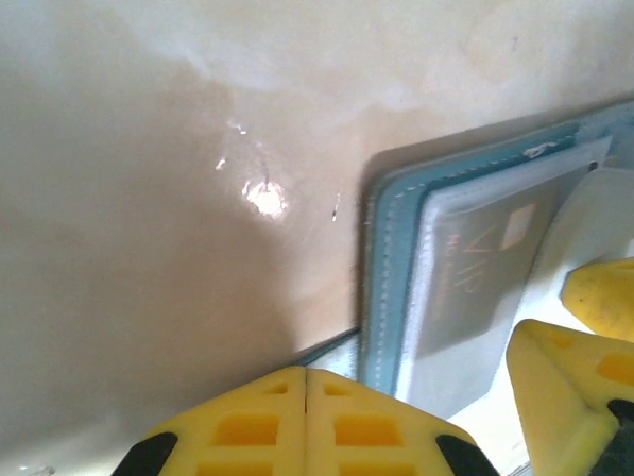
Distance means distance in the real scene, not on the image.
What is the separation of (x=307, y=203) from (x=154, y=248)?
0.03 m

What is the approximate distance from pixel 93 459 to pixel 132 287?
0.04m

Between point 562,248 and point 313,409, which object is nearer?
point 313,409

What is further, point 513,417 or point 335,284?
point 513,417

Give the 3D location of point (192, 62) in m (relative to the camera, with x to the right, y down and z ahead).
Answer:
(-0.016, -0.023, 0.053)

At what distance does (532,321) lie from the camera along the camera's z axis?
10.7 cm

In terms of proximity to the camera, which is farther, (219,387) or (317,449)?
(219,387)

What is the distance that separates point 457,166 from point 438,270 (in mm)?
24

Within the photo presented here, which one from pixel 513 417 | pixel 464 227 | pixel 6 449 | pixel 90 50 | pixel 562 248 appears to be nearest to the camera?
pixel 90 50

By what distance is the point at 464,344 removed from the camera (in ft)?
0.39

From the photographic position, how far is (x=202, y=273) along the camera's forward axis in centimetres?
7.0

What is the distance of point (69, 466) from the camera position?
0.08 meters

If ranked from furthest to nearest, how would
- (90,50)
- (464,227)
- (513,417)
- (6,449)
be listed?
(513,417) > (464,227) > (6,449) > (90,50)

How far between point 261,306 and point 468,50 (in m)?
0.06

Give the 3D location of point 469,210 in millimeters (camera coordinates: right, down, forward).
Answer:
(32, -6, 89)

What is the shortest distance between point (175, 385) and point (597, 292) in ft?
0.40

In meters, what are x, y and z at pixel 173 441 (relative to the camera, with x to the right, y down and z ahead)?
(-0.022, 0.031, 0.062)

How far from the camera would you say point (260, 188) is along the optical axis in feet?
0.22

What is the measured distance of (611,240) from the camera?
5.30 inches

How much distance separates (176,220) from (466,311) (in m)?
0.08

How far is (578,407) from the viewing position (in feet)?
0.27

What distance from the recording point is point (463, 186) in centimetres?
8.5

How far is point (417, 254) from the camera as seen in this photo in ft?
0.29
